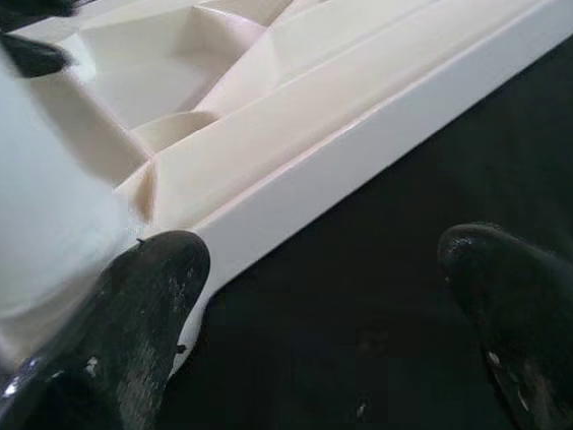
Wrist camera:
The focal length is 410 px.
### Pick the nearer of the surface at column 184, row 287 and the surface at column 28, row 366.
surface at column 28, row 366

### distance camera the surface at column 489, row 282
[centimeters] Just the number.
8.0

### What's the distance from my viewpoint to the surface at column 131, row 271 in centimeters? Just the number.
7.3

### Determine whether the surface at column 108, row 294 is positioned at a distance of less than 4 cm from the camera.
No

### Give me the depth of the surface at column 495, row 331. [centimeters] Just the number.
7.8

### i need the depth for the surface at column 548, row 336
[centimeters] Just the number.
6.5

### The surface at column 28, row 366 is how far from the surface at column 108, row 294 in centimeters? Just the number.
1.4

